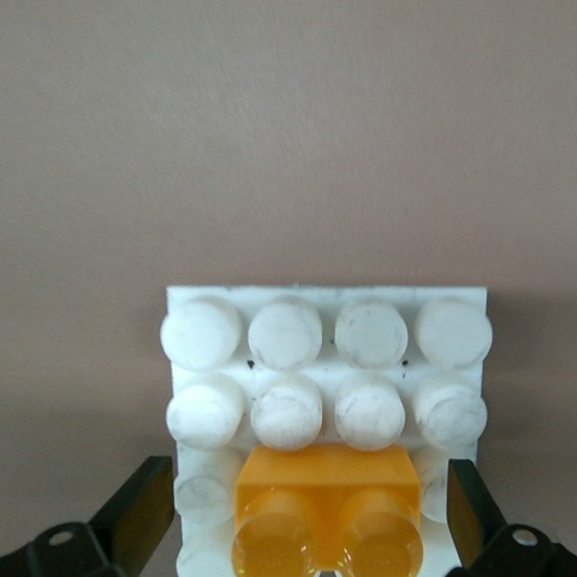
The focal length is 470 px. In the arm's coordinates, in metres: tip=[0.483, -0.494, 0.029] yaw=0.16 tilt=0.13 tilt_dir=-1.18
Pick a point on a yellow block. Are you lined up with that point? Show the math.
Yellow block: at (328, 511)
Going straight down, the gripper lands at: (312, 469)
Error right in the picture ≈ 0.006 m
Error up in the picture ≈ -0.009 m
Picture right, in the arm's axes = (cos(yaw), sin(yaw)) = (cos(0.16), sin(0.16)) = (0.987, 0.159)
Picture up, in the arm's axes = (-sin(yaw), cos(yaw)) = (-0.159, 0.987)
Move = error right * picture right + error up * picture up = 0.006 * (0.987, 0.159) + (-0.009) * (-0.159, 0.987) = (0.007, -0.008) m
Target = tip + move = (0.483, -0.494) + (0.007, -0.008) = (0.490, -0.502) m
Distance to move = sqrt(0.007^2 + (-0.008)^2) = 0.011 m
Lined up (within 0.02 m)? 0.011 < 0.02, so yes
